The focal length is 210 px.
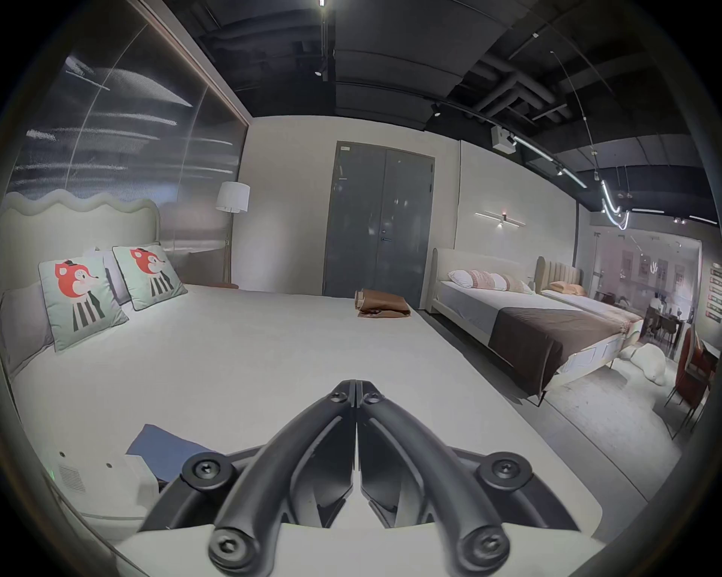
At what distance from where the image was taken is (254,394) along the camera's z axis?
1.366 feet

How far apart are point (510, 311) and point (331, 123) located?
3.21 m

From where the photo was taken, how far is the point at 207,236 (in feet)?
6.68

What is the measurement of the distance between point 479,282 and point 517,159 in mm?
2748

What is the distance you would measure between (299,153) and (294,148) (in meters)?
0.12

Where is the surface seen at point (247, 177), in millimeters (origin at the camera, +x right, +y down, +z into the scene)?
(-1618, -1605, 2503)

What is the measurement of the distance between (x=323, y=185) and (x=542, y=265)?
4.17 metres

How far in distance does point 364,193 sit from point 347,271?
44.01 inches

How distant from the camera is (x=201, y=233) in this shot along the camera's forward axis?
1.91 metres

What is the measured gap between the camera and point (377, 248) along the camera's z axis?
2939 mm

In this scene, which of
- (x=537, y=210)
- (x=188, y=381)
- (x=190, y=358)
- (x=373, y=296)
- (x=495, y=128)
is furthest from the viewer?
(x=537, y=210)

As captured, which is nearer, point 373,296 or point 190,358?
point 190,358

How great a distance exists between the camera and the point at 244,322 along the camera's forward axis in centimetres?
79.7

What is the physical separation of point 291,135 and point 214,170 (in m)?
1.22

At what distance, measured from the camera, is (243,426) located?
31.9 centimetres

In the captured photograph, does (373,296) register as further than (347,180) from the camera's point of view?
No

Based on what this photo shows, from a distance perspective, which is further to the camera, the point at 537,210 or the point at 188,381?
the point at 537,210

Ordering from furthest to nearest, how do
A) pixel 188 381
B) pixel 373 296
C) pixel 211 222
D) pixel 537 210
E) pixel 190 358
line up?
pixel 537 210 > pixel 211 222 > pixel 373 296 > pixel 190 358 > pixel 188 381

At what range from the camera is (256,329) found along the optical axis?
0.76m

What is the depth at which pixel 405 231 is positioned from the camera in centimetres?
292.3

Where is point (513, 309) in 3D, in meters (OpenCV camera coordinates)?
(1.291, 0.167, 1.515)

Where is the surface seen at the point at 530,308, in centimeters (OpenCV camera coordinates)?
(157.6, 17.6, 157.9)

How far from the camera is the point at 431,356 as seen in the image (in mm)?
700
